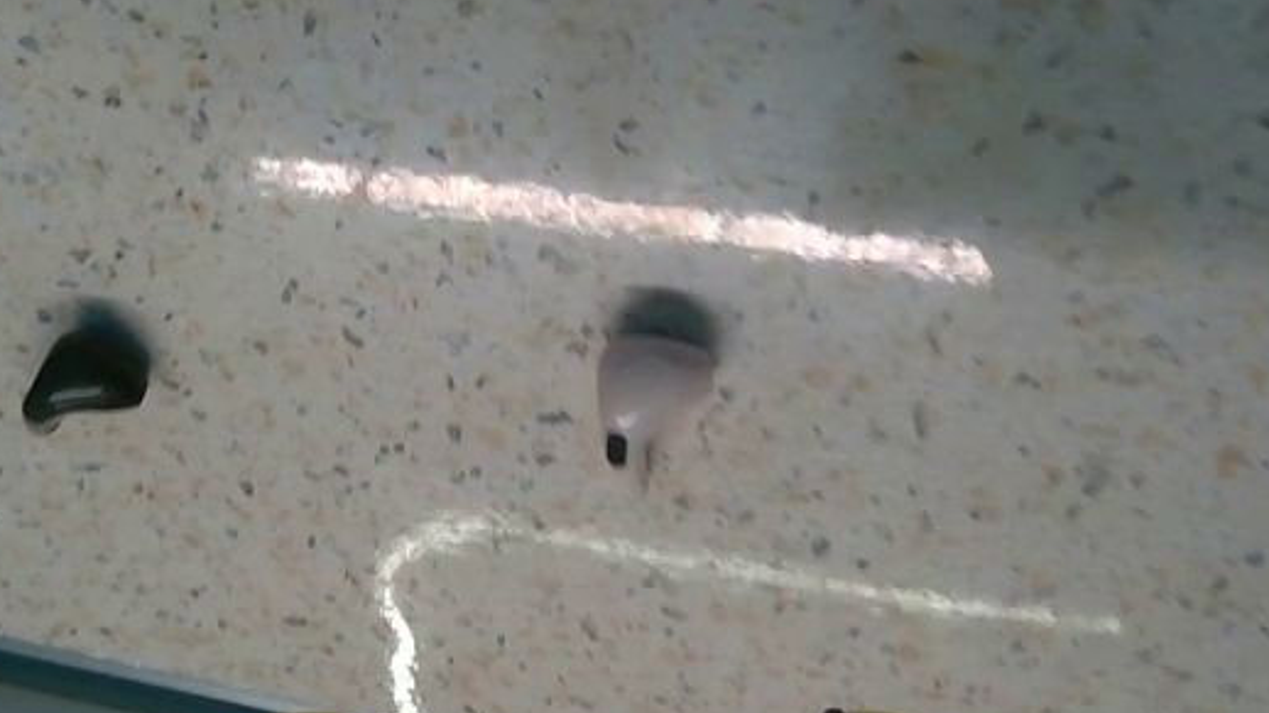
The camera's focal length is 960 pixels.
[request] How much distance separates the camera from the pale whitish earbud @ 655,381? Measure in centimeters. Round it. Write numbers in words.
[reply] Thirteen centimetres.
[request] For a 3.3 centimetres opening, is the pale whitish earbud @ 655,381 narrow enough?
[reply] Yes.
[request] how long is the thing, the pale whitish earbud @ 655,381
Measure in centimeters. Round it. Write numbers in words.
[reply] Two centimetres.
